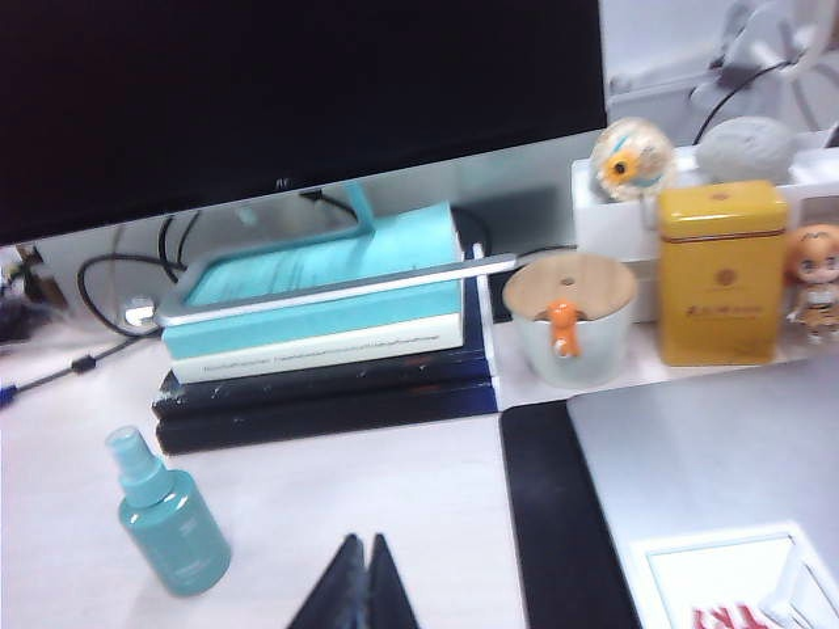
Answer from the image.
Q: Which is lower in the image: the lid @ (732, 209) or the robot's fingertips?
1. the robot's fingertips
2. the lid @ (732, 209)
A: 1. the robot's fingertips
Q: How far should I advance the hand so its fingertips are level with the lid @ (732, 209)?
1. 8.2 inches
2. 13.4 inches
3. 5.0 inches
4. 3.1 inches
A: 2. 13.4 inches
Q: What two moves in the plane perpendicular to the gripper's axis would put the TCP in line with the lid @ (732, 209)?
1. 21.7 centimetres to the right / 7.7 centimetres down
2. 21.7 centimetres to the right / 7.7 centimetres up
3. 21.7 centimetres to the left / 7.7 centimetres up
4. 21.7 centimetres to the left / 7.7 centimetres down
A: 1. 21.7 centimetres to the right / 7.7 centimetres down
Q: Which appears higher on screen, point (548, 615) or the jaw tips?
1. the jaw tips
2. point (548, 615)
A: 1. the jaw tips
